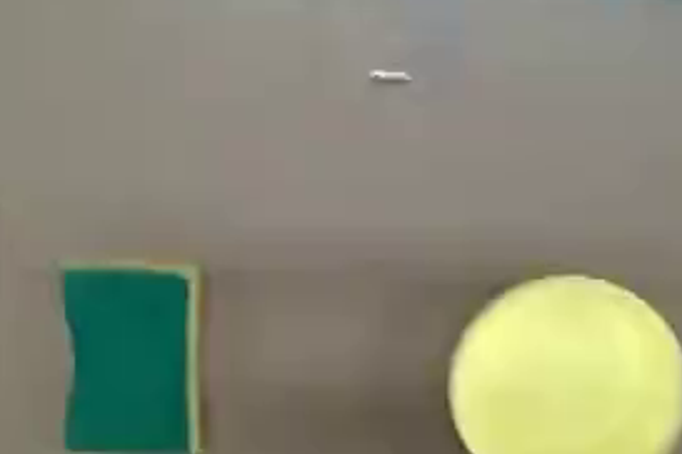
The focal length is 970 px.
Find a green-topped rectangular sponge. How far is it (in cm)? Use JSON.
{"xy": [131, 315], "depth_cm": 51.5}
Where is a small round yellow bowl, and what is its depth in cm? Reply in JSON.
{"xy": [570, 372], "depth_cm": 50.6}
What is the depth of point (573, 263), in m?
0.527
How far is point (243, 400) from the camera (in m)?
0.542
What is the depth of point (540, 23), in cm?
50.4
